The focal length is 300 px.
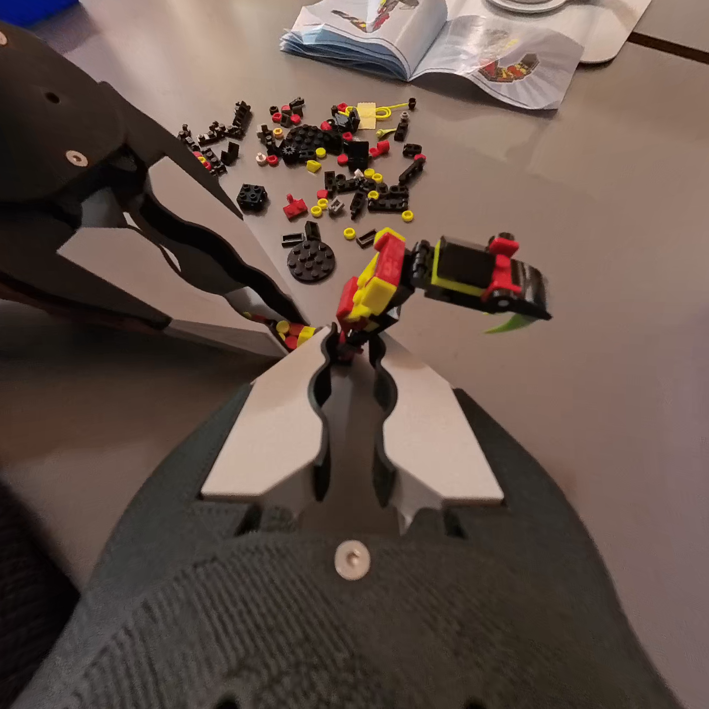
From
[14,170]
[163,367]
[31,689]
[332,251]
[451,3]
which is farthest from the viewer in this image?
[451,3]

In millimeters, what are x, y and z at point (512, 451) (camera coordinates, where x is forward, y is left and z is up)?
(74, -39, -24)

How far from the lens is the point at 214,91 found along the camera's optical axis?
0.27 metres

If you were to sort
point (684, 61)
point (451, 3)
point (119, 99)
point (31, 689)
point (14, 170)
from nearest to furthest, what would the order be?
1. point (31, 689)
2. point (14, 170)
3. point (119, 99)
4. point (684, 61)
5. point (451, 3)

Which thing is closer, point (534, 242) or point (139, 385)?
point (139, 385)

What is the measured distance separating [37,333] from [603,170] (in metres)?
0.41

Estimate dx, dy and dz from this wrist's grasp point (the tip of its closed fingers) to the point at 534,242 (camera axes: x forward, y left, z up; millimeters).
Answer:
(51, -123, 62)

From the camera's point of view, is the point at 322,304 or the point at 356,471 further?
the point at 322,304

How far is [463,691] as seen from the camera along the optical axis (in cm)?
3.8

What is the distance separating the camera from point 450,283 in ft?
0.29

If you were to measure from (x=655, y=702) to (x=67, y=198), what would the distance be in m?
0.19

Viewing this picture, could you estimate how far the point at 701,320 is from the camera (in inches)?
7.03

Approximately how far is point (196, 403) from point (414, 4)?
0.39 m

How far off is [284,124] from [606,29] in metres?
0.33

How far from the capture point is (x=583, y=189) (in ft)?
0.72

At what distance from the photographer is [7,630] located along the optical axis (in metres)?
0.11

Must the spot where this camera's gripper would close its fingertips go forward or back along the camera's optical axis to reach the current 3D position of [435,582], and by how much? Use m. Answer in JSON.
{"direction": "back", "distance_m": 0.105}

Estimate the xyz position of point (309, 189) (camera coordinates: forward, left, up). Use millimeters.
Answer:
(226, 34, 125)

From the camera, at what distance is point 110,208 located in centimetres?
13.4

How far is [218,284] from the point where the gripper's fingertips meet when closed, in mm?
87

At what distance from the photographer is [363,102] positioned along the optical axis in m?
0.26

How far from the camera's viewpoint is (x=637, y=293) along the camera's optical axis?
0.19 m

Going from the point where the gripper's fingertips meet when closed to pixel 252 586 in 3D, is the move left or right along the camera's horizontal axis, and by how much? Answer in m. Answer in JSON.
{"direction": "left", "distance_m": 0.016}

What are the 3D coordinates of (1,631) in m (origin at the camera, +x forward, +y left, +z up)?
(0.112, 0.133, -0.105)

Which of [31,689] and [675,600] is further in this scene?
[675,600]

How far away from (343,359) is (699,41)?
0.46 m

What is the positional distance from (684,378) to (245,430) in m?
0.23
